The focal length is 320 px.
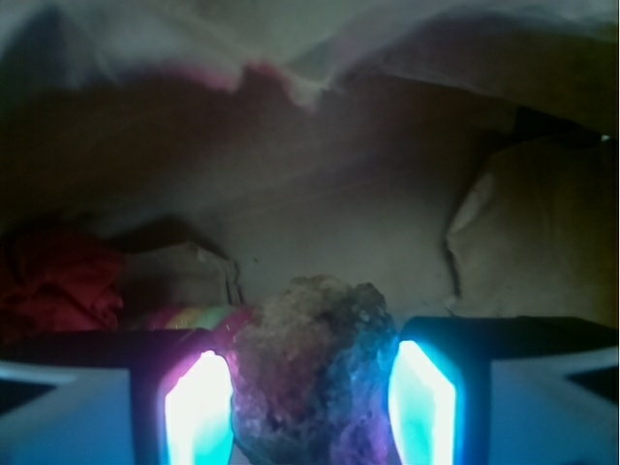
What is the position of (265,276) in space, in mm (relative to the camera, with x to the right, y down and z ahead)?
(-13, 18, 143)

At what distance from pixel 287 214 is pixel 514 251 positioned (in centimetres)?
10.7

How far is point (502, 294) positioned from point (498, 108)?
0.282 ft

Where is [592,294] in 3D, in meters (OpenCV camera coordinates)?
(0.145, 0.028, 0.142)

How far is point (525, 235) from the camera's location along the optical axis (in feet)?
0.465

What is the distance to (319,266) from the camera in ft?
0.471

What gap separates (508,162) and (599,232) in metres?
0.055

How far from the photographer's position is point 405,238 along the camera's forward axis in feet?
0.475

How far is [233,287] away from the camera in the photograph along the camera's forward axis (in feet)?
0.460

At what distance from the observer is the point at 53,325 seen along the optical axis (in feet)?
0.322

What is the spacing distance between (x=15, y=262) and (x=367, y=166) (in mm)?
133

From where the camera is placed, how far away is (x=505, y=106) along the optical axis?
136 mm

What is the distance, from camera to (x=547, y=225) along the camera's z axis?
5.50 inches

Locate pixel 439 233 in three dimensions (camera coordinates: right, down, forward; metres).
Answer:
(0.066, -0.001, 0.145)

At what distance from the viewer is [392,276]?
14.6 centimetres

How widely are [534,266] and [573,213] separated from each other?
30 millimetres

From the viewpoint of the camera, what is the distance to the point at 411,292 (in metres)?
0.146

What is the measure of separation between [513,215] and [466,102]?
5.5cm
